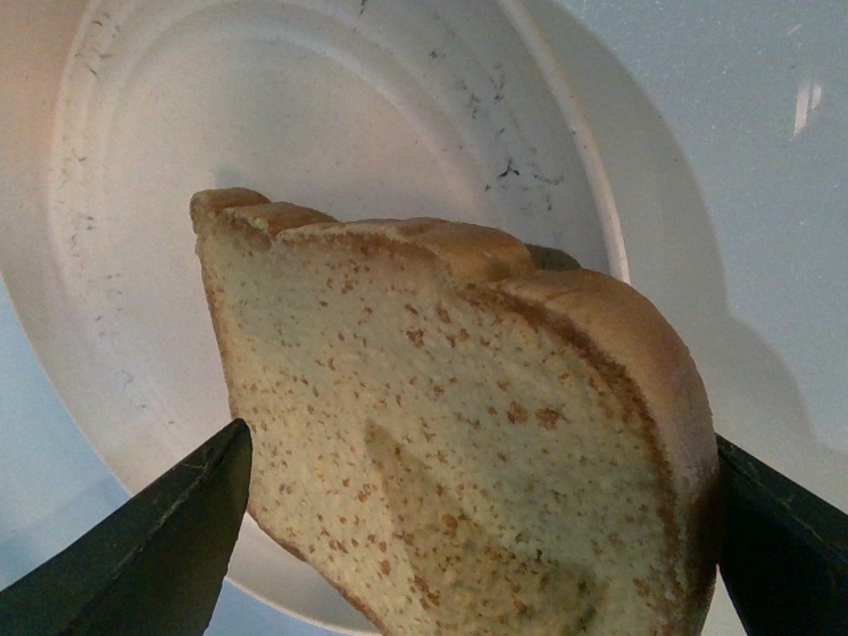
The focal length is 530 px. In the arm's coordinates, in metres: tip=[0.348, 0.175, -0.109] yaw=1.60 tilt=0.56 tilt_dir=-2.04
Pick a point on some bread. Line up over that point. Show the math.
Bread: at (451, 399)
Where the gripper would land: (467, 439)
Gap right in the image ≈ -0.004 m
Gap up in the image ≈ 0.006 m
Image right, in the arm's axes = (cos(yaw), sin(yaw)) = (cos(1.60), sin(1.60)) = (-0.029, 1.000)
Image up, in the arm's axes = (-sin(yaw), cos(yaw)) = (-1.000, -0.029)
Move = gap right × image right + gap up × image up = -0.004 × (-0.029, 1.000) + 0.006 × (-1.000, -0.029) = (-0.006, -0.004) m
Target = tip + move = (0.348, 0.175) + (-0.006, -0.004) = (0.342, 0.171) m
Length of the move = √((-0.006)² + (-0.004)²) = 0.007 m
Lined up already (within 0.02 m)? 0.007 < 0.02, so yes
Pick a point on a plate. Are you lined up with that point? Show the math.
Plate: at (333, 133)
Where the gripper would land: (467, 439)
Gap right in the image ≈ -0.058 m
Gap up in the image ≈ 0.060 m
Image right, in the arm's axes = (cos(yaw), sin(yaw)) = (cos(1.60), sin(1.60)) = (-0.029, 1.000)
Image up, in the arm's axes = (-sin(yaw), cos(yaw)) = (-1.000, -0.029)
Move = gap right × image right + gap up × image up = -0.058 × (-0.029, 1.000) + 0.060 × (-1.000, -0.029) = (-0.058, -0.060) m
Target = tip + move = (0.348, 0.175) + (-0.058, -0.060) = (0.290, 0.115) m
Length of the move = √((-0.058)² + (-0.060)²) = 0.083 m
Lined up (within 0.02 m)? 0.083 ≥ 0.02, so no
